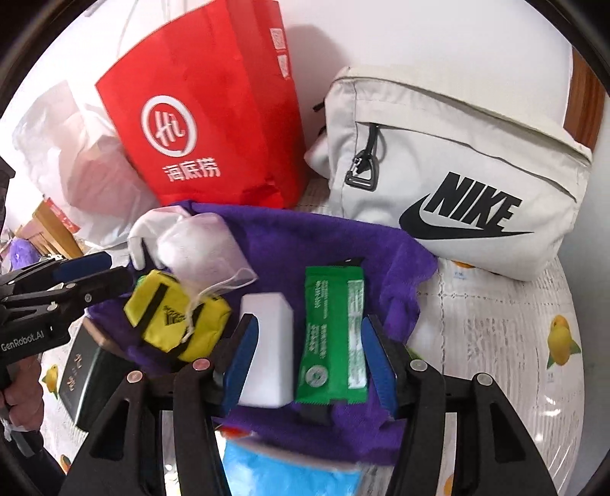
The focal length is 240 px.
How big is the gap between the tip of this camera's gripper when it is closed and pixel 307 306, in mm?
78

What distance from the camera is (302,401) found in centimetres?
16.0

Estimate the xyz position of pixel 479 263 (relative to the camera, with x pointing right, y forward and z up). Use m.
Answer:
(0.181, 0.203, -0.004)

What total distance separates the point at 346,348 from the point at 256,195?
0.194m

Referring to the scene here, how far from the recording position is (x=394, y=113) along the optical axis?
0.168 metres

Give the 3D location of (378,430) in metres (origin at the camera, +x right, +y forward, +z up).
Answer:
(0.045, 0.120, -0.113)

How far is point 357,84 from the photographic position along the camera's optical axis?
174mm

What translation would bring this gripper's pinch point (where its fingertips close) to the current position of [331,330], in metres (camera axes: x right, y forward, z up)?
(0.017, 0.063, -0.024)

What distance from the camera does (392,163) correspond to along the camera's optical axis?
18.9cm

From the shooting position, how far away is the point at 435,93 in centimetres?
14.3

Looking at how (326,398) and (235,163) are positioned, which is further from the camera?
(235,163)

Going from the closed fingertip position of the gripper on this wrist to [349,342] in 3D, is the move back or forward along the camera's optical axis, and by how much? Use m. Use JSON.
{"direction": "forward", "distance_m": 0.054}

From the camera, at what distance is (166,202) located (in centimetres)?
31.9

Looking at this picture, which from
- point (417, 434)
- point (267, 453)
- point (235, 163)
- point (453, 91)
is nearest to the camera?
point (417, 434)

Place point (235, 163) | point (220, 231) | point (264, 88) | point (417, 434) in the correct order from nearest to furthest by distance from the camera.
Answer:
1. point (417, 434)
2. point (264, 88)
3. point (235, 163)
4. point (220, 231)

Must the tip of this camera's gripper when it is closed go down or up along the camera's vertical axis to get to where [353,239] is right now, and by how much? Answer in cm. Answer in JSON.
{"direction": "up", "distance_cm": 5.7}

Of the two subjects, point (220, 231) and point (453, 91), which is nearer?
point (453, 91)

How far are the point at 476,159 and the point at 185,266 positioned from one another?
0.295 m

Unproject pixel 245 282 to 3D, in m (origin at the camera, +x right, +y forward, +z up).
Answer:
(-0.066, 0.234, -0.024)

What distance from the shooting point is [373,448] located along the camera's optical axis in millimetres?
114

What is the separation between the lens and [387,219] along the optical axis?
0.724 ft

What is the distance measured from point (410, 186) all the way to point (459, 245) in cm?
7.7

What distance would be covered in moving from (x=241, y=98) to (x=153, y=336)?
23.6 cm

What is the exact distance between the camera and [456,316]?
0.191m

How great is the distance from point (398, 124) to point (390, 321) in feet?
0.548

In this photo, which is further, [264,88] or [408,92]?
[264,88]

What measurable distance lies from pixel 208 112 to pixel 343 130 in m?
0.137
